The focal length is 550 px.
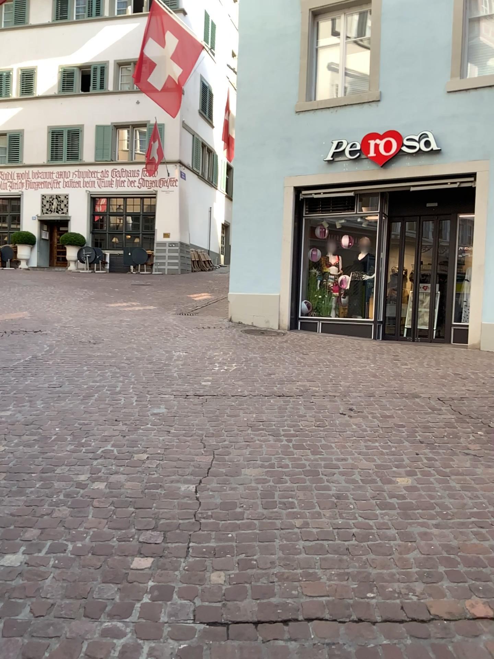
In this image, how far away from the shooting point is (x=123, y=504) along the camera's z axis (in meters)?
2.88

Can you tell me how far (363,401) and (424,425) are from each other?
694 millimetres

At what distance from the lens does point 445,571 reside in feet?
7.70

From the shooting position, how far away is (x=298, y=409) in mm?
4555

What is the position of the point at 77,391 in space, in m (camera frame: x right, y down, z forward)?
(-1.51, 0.56, 4.82)

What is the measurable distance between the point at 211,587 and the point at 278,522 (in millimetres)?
595

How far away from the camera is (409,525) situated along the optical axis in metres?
2.72

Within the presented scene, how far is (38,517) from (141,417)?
1.55 meters

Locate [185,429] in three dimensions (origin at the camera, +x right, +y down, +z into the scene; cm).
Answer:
(-46, 75, 402)

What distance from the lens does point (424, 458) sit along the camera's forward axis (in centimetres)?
353

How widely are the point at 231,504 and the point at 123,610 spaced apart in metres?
0.93

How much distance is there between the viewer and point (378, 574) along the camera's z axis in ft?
7.64

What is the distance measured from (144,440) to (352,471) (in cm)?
143

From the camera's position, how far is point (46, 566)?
2.34 m

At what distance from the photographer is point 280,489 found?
3.11 metres

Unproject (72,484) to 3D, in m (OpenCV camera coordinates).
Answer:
(-1.00, 0.89, 3.10)

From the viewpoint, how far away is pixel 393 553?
2.48 metres
